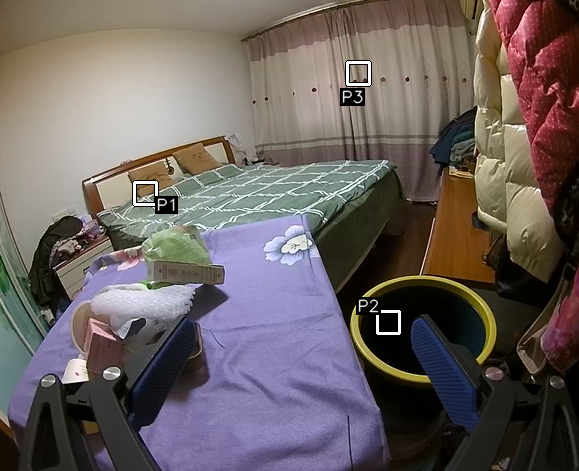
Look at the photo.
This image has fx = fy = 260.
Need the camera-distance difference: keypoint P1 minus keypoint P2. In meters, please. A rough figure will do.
1.8 m
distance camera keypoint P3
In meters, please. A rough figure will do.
2.6 m
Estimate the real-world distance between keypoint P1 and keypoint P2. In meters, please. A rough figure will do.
2.4 m
